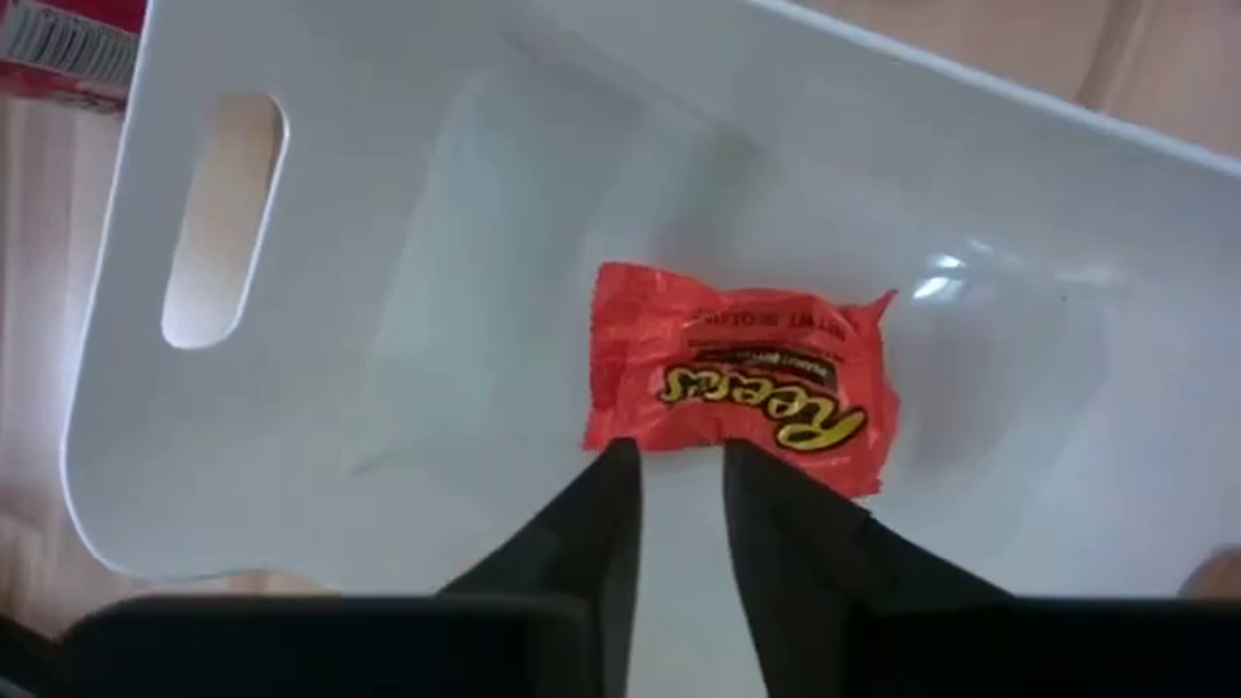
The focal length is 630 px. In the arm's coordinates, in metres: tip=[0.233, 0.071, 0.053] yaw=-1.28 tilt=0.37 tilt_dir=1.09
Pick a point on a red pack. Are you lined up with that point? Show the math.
Red pack: pixel (751, 361)
Where the gripper would land: (710, 428)
Offset right in the picture ≈ 0.009 m
Offset up in the picture ≈ 0.015 m
Picture right, in the arm's axes = (cos(yaw), sin(yaw)) = (cos(-1.28), sin(-1.28)) = (0.287, -0.958)
Picture up, in the arm's axes = (-sin(yaw), cos(yaw)) = (0.958, 0.287)
Move = offset right * picture right + offset up * picture up = 0.009 * (0.287, -0.958) + 0.015 * (0.958, 0.287) = (0.017, -0.004) m
New position = tip + move = (0.233, 0.071) + (0.017, -0.004) = (0.250, 0.067) m
Distance to move = sqrt(0.017^2 + (-0.004)^2) = 0.017 m
Lined up (within 0.02 m)? 0.017 < 0.02, so yes
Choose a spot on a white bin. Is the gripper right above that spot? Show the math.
White bin: pixel (718, 138)
Where the gripper would land: (710, 428)
Offset right in the picture ≈ -0.002 m
Offset up in the picture ≈ 0.069 m
Picture right, in the arm's axes = (cos(yaw), sin(yaw)) = (cos(-1.28), sin(-1.28)) = (0.287, -0.958)
Picture up, in the arm's axes = (-sin(yaw), cos(yaw)) = (0.958, 0.287)
Move = offset right * picture right + offset up * picture up = -0.002 * (0.287, -0.958) + 0.069 * (0.958, 0.287) = (0.066, 0.022) m
New position = tip + move = (0.233, 0.071) + (0.066, 0.022) = (0.299, 0.093) m
Distance to move = sqrt(0.066^2 + 0.022^2) = 0.070 m
Lined up (within 0.02 m)? 0.070 >= 0.02, so no
